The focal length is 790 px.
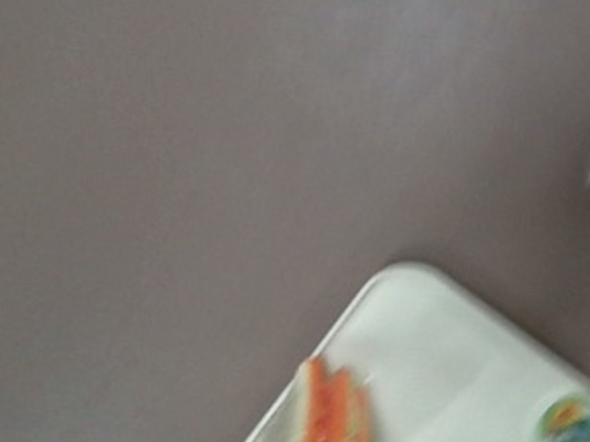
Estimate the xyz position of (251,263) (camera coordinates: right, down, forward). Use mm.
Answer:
(-27, 28, 521)

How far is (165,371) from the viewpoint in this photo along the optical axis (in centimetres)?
55.7

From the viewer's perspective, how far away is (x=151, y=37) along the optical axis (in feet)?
1.643

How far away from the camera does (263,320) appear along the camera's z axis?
1.736ft

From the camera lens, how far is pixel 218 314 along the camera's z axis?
536 mm

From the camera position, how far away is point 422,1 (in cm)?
45.4

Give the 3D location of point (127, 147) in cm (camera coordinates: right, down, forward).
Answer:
(-10.4, -4.6, 52.3)

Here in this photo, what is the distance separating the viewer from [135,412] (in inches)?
22.46

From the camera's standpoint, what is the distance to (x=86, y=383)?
574 millimetres

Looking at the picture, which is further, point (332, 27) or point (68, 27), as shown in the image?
point (68, 27)

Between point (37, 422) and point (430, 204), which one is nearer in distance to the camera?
point (430, 204)

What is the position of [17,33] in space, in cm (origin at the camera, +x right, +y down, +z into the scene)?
(-16.9, -11.6, 52.2)

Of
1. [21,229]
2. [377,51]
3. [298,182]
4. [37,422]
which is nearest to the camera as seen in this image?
[377,51]

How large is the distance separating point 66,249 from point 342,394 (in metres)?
0.207

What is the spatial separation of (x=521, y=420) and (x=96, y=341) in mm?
293

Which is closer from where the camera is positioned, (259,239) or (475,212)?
(475,212)

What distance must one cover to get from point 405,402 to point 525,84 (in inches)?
8.71

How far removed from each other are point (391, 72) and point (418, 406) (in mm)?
219

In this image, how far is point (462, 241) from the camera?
48.2cm

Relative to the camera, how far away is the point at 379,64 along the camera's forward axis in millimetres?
469

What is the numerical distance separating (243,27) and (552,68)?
0.186 m

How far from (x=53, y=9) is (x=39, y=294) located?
18.8 cm

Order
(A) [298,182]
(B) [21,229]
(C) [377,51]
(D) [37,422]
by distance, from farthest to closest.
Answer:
(D) [37,422], (B) [21,229], (A) [298,182], (C) [377,51]
